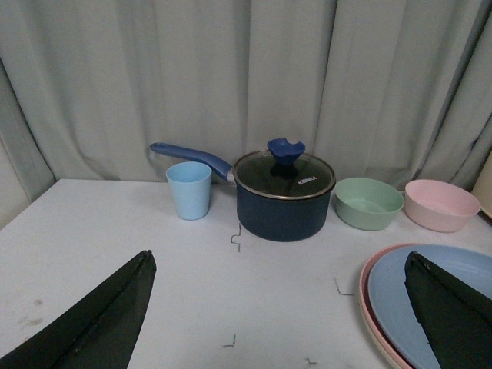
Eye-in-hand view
The approach-axis offset between the TCP and the light blue plate at pixel (x=469, y=265) is 23 cm.
Measured left/right from the fingertips, the pink plate at pixel (x=397, y=357) sits 14 cm right.
Measured in the wrist cam image, the pink plate at pixel (x=397, y=357)'s vertical distance from the end effector's aim line is 23 cm down.
The pink plate at pixel (x=397, y=357) lies ahead of the gripper tips, along the gripper axis, by 10 cm.
